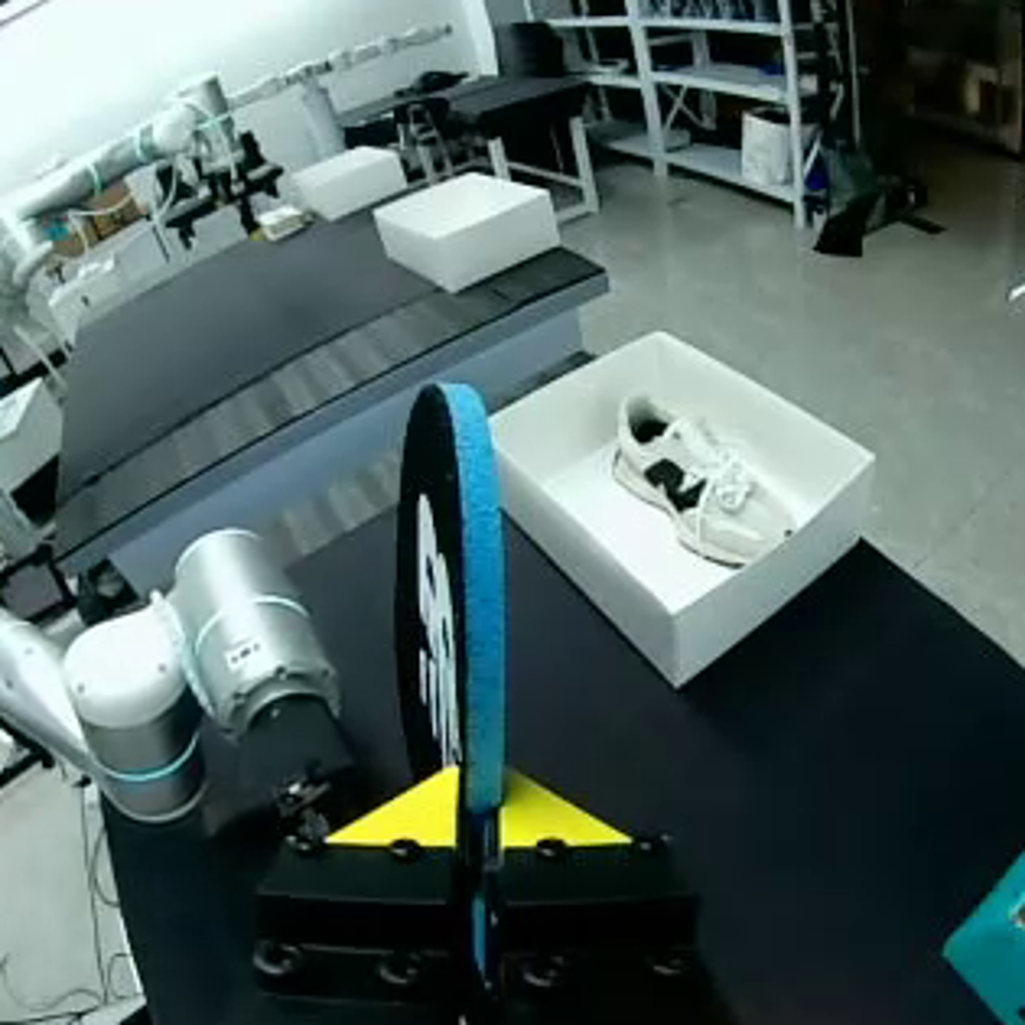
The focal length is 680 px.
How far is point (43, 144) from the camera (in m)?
3.136
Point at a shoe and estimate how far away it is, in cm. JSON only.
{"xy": [727, 515], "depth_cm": 75.6}
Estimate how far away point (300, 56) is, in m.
3.615
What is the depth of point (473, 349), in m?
1.351
